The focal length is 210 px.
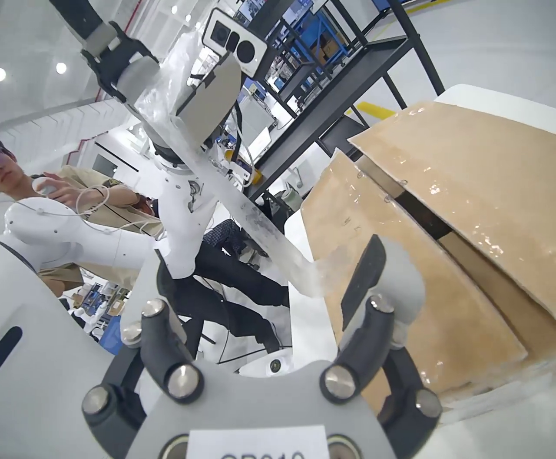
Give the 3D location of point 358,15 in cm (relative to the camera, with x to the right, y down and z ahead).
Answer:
(124.6, -307.1, 280.8)

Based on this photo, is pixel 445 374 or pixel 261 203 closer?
pixel 445 374

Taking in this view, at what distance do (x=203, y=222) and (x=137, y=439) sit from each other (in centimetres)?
38.7

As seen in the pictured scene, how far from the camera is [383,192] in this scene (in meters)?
0.219

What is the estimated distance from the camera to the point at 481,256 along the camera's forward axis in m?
0.136

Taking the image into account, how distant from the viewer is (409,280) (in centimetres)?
7.8

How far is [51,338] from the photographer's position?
28.1cm

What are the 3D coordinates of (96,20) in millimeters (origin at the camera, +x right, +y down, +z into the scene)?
(-124, -144, 128)

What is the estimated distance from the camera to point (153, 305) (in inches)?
3.01

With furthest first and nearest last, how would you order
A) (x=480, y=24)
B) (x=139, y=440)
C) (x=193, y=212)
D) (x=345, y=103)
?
(x=480, y=24), (x=345, y=103), (x=193, y=212), (x=139, y=440)

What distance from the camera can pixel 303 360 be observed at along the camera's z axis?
0.375 metres

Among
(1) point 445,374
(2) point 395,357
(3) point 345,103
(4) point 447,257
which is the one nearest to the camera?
(2) point 395,357

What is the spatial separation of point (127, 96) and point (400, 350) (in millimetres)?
244

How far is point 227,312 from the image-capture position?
1.015m

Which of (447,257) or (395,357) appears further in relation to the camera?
(447,257)

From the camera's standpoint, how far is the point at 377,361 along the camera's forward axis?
61 mm

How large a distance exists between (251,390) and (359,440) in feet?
0.096

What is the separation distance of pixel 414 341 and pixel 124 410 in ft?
0.541

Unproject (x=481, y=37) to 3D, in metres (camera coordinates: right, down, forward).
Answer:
(1.492, -1.347, 1.269)

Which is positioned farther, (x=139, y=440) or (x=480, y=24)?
(x=480, y=24)

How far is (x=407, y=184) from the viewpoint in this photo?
195mm

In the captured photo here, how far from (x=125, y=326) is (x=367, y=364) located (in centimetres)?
8.3

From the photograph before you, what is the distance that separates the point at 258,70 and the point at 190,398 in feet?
0.819
